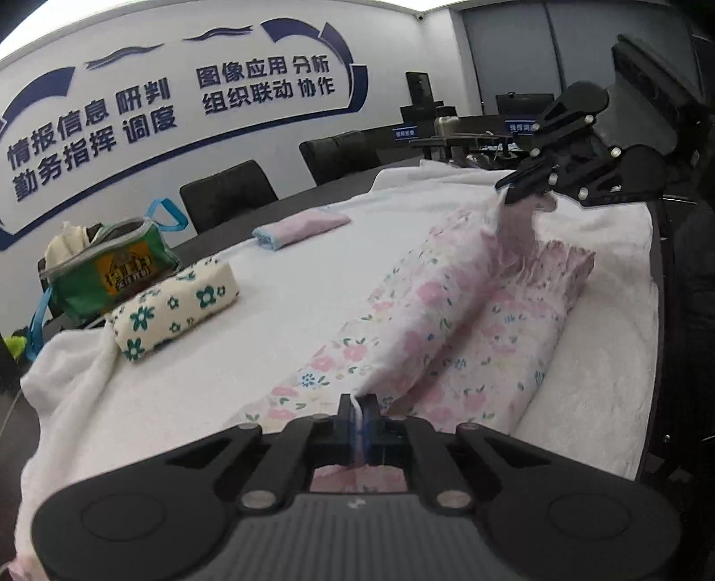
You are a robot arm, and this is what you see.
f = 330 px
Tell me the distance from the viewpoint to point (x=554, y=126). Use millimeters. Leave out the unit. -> 207
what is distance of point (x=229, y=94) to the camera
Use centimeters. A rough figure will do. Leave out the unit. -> 215
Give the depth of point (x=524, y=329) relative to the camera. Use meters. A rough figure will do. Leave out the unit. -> 0.23
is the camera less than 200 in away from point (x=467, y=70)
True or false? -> true
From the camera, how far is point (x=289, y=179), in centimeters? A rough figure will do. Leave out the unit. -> 282
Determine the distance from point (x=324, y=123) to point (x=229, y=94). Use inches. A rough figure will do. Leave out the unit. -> 40
